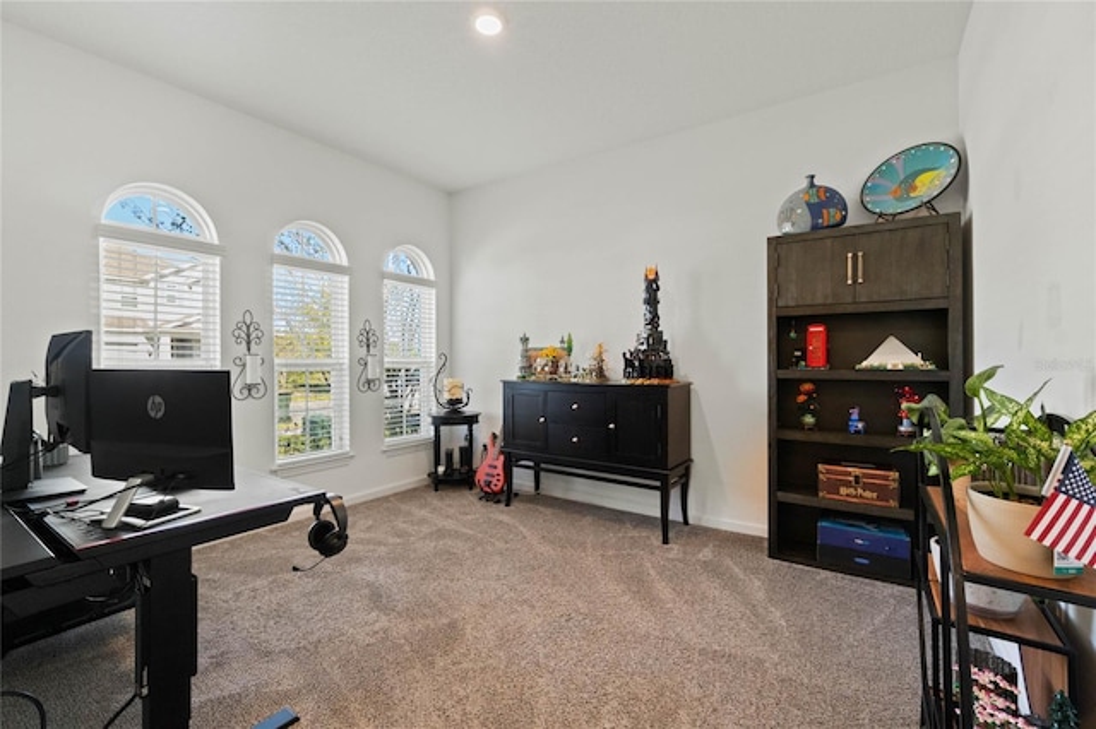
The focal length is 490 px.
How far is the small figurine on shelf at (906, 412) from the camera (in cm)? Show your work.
Edges: (906, 385), (908, 436)
Actual size: about 29.5 cm
Size in pixels = sqrt((908 - 906)^2 + (436 - 385)^2) = 51 px
Depth = focal length * actual size / size in pixels = 490 * 29.5 / 51 = 283.4 cm
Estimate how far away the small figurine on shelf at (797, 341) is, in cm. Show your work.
Edges: (795, 319), (797, 368)
Actual size: about 32.5 cm
Size in pixels = sqrt((797 - 795)^2 + (368 - 319)^2) = 49 px
Depth = focal length * actual size / size in pixels = 490 * 32.5 / 49 = 325.0 cm
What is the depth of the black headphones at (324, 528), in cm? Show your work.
Edges: (328, 493), (327, 557)
Actual size: about 22.2 cm
Size in pixels = sqrt((328 - 327)^2 + (557 - 493)^2) = 64 px
Depth = focal length * actual size / size in pixels = 490 * 22.2 / 64 = 170.0 cm
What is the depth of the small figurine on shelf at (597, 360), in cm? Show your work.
Edges: (597, 343), (601, 382)
Actual size: about 31.5 cm
Size in pixels = sqrt((601 - 597)^2 + (382 - 343)^2) = 39 px
Depth = focal length * actual size / size in pixels = 490 * 31.5 / 39 = 395.8 cm
